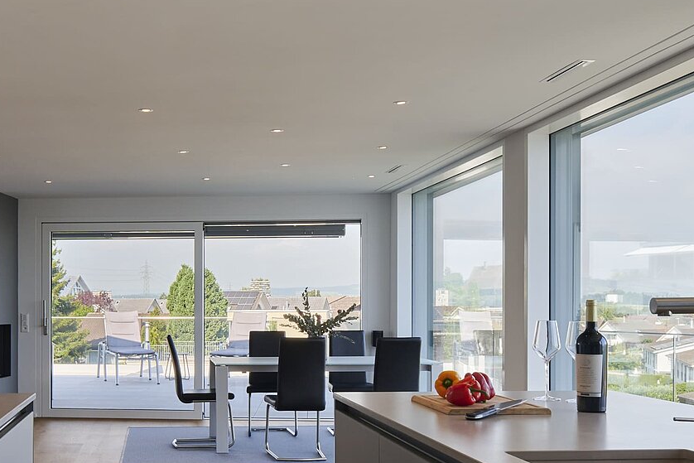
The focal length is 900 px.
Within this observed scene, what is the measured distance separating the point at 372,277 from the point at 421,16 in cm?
601

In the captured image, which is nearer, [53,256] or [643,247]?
[643,247]

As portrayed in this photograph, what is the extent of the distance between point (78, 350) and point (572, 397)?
24.3 feet

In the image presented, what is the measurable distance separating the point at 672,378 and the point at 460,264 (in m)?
3.32

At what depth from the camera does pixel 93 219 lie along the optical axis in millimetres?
9382

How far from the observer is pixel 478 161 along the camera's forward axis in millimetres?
7312

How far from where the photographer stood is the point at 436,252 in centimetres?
890

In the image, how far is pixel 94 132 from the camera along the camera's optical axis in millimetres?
6037

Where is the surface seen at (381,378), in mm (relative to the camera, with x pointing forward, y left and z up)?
(6912, -251, -1135)

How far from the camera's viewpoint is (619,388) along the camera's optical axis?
546 cm

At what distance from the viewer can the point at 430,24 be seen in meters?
3.97

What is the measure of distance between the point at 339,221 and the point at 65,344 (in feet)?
10.5

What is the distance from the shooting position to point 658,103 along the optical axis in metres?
5.18

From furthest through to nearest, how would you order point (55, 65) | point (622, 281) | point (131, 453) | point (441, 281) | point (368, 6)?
point (441, 281), point (131, 453), point (622, 281), point (55, 65), point (368, 6)

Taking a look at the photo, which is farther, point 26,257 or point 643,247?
point 26,257

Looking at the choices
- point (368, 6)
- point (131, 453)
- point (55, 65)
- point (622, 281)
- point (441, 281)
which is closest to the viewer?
point (368, 6)

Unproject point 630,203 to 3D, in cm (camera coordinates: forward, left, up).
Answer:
(535, -159, 14)

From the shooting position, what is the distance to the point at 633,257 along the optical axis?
528 cm

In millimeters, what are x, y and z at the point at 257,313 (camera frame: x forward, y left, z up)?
(9519, 973, -883)

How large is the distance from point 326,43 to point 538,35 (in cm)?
94

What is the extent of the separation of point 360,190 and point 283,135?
3198 millimetres

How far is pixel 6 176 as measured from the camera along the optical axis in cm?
787

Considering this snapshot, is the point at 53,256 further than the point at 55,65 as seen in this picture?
Yes
